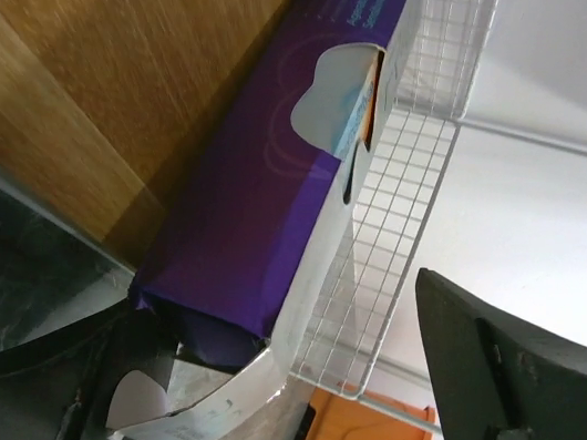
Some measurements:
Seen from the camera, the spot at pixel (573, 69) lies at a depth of 9.2 in.
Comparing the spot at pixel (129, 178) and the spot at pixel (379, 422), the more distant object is the spot at pixel (379, 422).
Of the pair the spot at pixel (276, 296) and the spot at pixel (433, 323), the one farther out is the spot at pixel (433, 323).
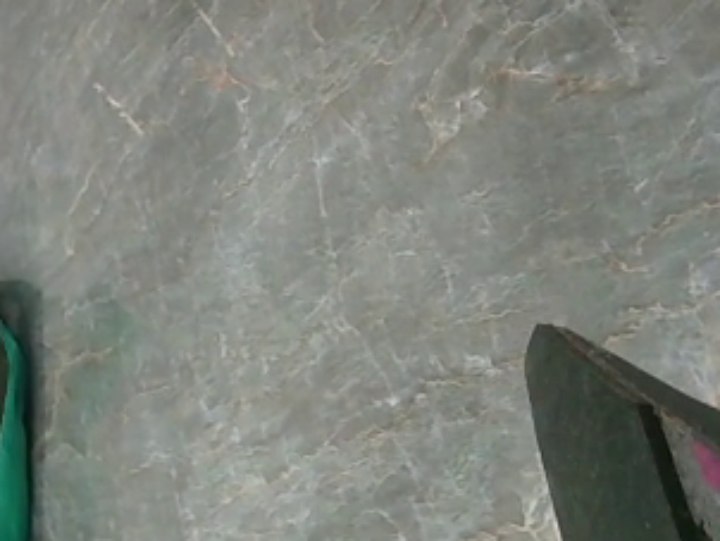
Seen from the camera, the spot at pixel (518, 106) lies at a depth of 11.4 in.
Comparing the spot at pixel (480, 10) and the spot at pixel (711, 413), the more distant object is the spot at pixel (480, 10).
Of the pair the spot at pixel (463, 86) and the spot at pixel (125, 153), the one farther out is the spot at pixel (125, 153).
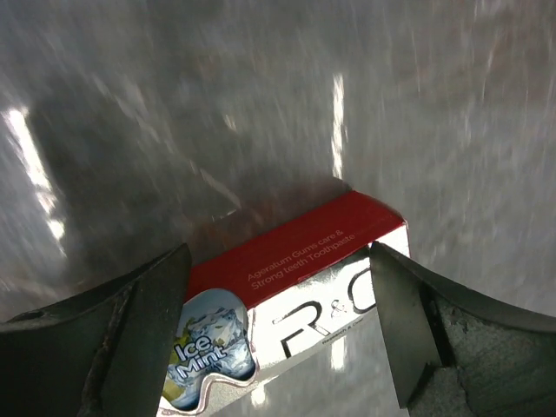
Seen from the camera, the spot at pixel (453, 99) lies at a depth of 7.7 in.
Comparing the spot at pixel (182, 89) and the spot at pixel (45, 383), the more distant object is the spot at pixel (182, 89).
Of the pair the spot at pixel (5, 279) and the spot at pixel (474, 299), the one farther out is the spot at pixel (5, 279).
